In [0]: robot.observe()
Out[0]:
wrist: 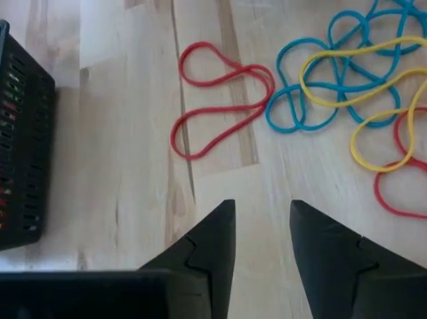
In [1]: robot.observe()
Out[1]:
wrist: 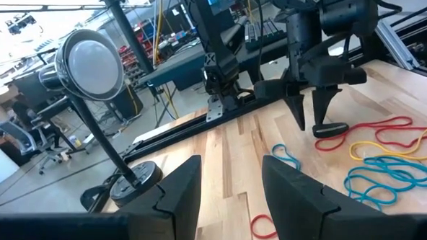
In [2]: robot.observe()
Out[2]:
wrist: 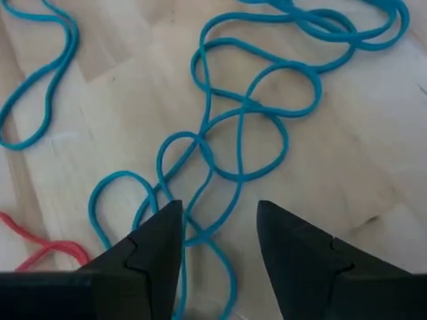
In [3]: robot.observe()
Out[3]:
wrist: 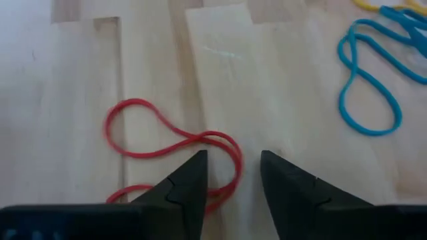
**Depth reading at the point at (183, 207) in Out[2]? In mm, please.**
117

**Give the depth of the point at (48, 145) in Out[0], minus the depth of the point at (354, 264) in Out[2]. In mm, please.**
164

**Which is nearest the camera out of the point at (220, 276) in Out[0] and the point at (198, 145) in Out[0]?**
point at (220, 276) in Out[0]

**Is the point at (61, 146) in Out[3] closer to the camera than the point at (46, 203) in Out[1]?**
Yes

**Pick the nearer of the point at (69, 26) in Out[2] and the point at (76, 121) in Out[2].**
point at (76, 121) in Out[2]

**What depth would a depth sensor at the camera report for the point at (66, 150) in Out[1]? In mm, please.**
4025

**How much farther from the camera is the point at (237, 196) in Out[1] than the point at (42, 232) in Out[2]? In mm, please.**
261

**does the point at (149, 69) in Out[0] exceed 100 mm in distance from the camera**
Yes

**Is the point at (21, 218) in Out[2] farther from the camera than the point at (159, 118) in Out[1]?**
No

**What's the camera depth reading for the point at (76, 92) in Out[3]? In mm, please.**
120

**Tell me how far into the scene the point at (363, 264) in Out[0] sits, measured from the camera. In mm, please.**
58

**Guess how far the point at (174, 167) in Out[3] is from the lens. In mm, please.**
108

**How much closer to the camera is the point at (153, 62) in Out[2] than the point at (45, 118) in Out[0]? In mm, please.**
84

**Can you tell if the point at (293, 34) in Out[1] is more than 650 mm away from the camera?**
No

